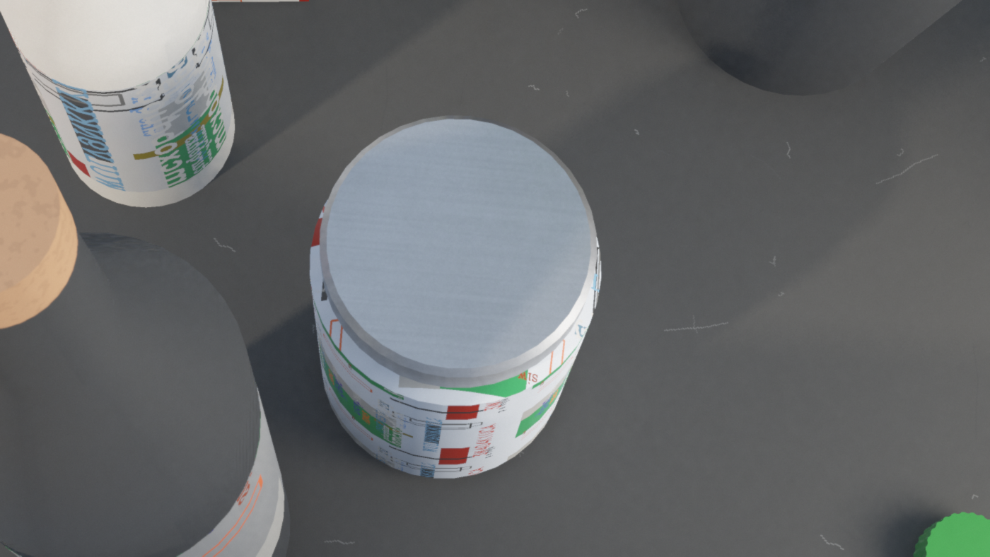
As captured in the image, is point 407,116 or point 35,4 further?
point 407,116

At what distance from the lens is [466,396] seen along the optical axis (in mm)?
471

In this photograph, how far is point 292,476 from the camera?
22.50 inches

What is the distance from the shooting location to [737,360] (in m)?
0.594

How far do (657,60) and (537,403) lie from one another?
0.176 metres

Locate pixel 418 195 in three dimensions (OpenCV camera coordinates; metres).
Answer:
(-0.021, -0.023, 0.469)

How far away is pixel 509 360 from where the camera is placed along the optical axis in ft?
1.498

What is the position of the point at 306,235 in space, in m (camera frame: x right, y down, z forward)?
(-0.067, -0.015, 0.599)

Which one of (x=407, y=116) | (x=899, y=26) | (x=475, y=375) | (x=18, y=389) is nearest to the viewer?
(x=18, y=389)

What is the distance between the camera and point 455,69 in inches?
24.51

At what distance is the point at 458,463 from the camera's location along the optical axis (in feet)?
1.792

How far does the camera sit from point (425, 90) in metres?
0.619

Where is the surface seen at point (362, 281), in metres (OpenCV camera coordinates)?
(-0.036, 0.001, 0.461)

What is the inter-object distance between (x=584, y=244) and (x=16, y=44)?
0.182 metres

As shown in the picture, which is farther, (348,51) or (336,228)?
(348,51)

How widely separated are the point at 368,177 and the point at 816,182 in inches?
8.37

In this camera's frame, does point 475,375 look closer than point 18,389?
No

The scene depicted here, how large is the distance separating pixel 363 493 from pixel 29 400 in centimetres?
24.8

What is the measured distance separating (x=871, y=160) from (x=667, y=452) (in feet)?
0.447

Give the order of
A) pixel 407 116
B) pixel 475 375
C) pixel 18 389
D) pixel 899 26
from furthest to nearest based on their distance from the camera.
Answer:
pixel 407 116, pixel 899 26, pixel 475 375, pixel 18 389

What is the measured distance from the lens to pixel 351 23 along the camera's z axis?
626mm

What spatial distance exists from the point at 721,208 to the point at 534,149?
0.505ft

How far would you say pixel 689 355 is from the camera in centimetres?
59.4
